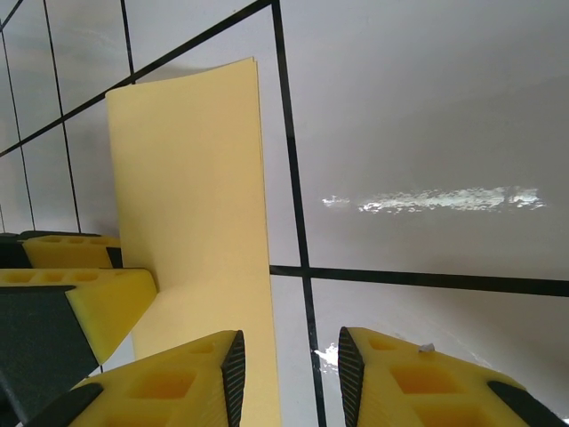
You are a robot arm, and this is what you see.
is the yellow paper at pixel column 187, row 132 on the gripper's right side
No.
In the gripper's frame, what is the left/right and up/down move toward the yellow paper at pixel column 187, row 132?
Left: 4.7 cm, up: 3.5 cm.
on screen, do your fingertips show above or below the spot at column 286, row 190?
Below.
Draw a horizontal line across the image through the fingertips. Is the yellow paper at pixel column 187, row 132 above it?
Yes.
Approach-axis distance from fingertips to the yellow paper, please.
9.4 cm.
